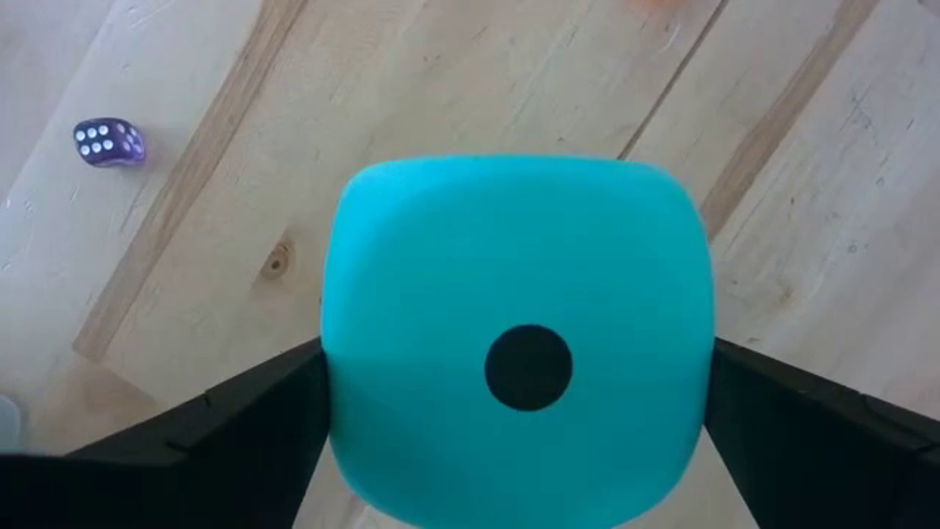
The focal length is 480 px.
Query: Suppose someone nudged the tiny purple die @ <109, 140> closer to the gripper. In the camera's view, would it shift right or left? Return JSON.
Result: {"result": "right"}
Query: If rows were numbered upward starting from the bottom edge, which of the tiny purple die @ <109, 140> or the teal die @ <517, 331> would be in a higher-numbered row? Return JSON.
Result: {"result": "the tiny purple die"}
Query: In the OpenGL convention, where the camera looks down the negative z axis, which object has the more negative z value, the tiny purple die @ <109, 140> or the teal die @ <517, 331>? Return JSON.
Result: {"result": "the tiny purple die"}
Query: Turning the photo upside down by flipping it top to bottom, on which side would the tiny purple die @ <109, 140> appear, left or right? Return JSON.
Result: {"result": "left"}
